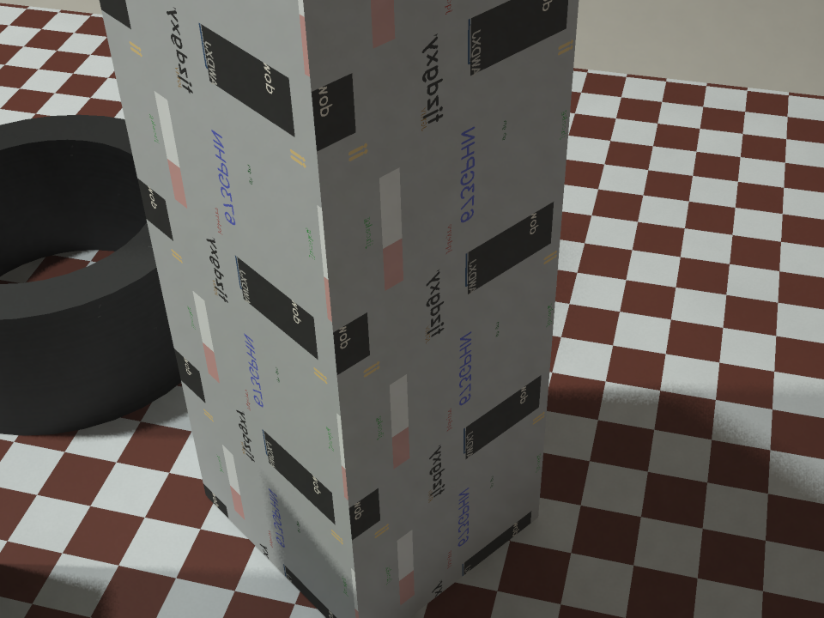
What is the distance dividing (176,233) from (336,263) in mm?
62

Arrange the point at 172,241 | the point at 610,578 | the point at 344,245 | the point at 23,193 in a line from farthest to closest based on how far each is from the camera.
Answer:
the point at 23,193 → the point at 610,578 → the point at 172,241 → the point at 344,245

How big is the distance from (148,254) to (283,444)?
10.2cm

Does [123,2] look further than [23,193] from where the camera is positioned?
No

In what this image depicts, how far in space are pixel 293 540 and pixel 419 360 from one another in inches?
2.98

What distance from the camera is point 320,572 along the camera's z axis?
0.974 feet

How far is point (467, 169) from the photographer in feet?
0.755

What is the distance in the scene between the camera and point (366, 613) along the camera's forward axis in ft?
0.958

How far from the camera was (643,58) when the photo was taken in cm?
174.5

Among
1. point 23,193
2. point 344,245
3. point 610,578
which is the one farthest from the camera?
point 23,193

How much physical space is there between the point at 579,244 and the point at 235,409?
7.09 inches

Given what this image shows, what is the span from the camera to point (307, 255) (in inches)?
8.65

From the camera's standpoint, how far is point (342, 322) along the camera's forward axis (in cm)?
22.7

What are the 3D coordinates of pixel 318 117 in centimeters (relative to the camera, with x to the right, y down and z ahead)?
(-1.6, -3.2, 19.5)

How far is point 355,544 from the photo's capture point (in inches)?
10.71

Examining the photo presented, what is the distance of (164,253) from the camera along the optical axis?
27.7cm

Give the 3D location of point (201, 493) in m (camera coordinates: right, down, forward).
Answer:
(-0.062, 0.054, 0.344)

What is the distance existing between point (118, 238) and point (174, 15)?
8.65 inches

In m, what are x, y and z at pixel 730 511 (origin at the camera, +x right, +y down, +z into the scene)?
(0.091, 0.058, 0.335)

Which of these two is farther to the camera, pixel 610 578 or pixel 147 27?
pixel 610 578

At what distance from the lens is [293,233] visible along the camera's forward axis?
220 millimetres

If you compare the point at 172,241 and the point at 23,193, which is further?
the point at 23,193

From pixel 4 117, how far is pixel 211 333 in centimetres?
27.1
